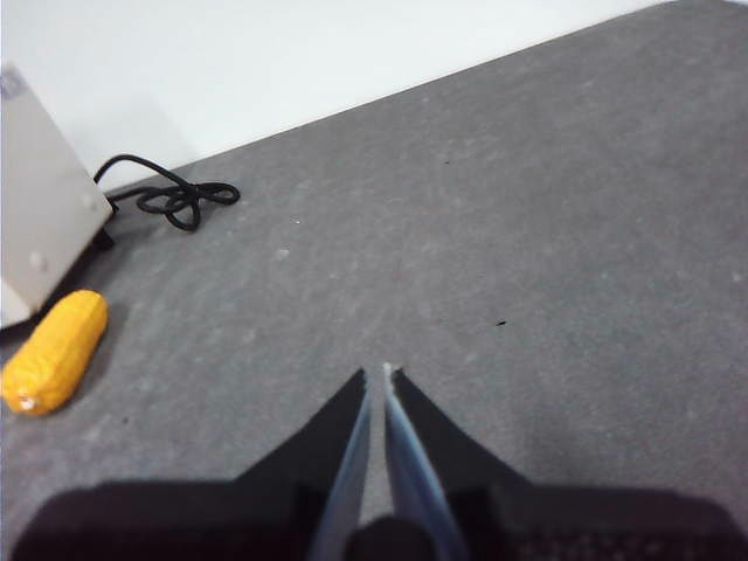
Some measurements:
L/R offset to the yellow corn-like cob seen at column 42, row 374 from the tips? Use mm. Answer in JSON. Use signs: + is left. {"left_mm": 231}
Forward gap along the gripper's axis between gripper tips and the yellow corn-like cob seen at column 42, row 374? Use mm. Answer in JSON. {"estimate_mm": 197}
